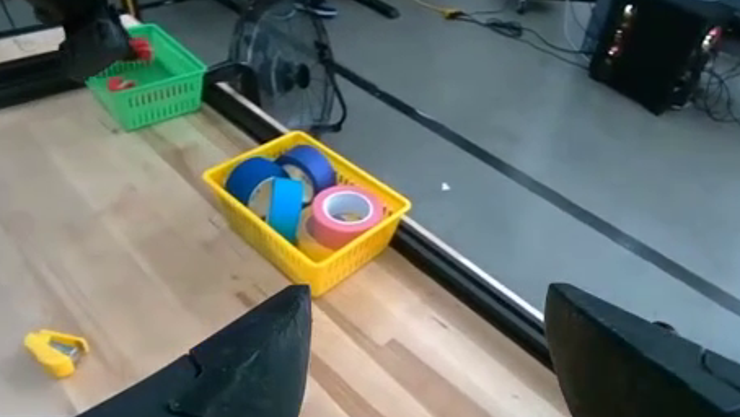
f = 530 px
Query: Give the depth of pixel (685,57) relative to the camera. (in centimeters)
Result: About 238.0 cm.
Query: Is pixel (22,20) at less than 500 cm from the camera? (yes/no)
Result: Yes.
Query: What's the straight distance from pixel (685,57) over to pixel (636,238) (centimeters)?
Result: About 108.8 cm.
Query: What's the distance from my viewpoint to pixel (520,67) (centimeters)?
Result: About 282.7 cm.
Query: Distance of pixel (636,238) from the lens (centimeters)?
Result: About 184.8 cm.
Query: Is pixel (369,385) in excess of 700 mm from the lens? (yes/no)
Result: No.
